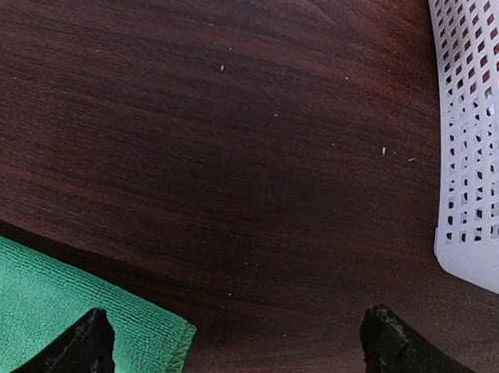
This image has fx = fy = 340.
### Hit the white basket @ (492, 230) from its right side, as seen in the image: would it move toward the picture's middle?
yes

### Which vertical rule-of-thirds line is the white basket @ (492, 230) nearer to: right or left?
right

